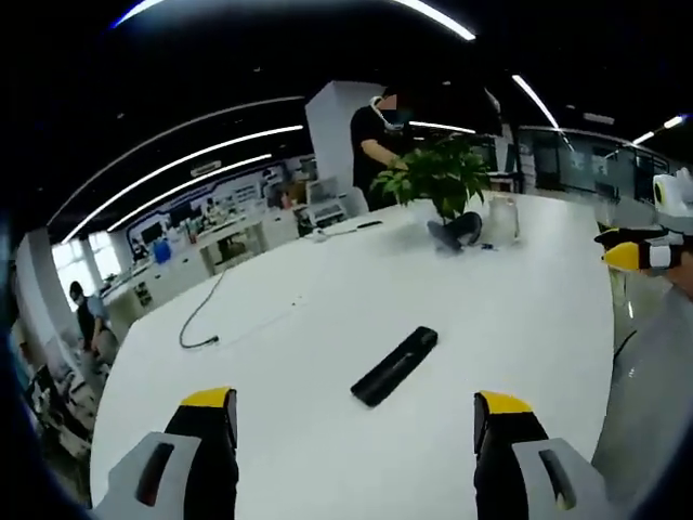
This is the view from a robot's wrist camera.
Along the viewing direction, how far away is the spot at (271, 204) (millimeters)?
2943 millimeters

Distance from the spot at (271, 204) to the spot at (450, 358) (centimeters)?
320 centimeters

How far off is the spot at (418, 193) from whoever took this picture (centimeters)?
63 centimeters

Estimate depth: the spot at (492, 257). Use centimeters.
52 centimeters

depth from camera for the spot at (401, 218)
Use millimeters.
1026 millimeters

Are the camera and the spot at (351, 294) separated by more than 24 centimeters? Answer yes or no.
yes

